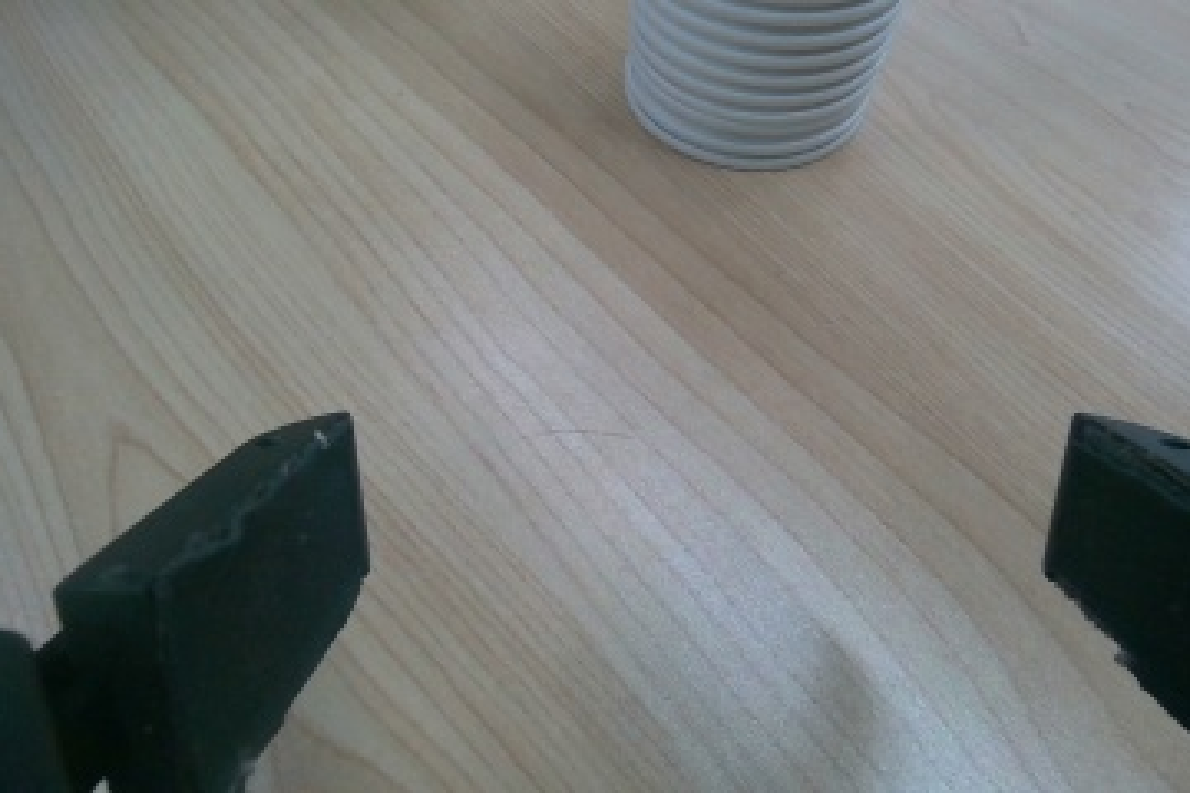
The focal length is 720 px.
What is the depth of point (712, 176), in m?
0.198
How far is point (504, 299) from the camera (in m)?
0.173
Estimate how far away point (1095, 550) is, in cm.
8.4
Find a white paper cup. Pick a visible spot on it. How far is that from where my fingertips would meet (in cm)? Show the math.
Where the fingertips would meet: pixel (696, 451), depth ≈ 11.2 cm
White paper cup: pixel (752, 71), depth ≈ 17.4 cm
Forward = object depth − fingertip depth = 17.4 − 11.2 = 6.2 cm
Right of the fingertips ≈ 1.9 cm
Down from the fingertips ≈ -8.8 cm
Straight-line distance = √(forward² + right² + down²) = √(6.2² + 1.9² + (-8.8)²) = 10.9 cm
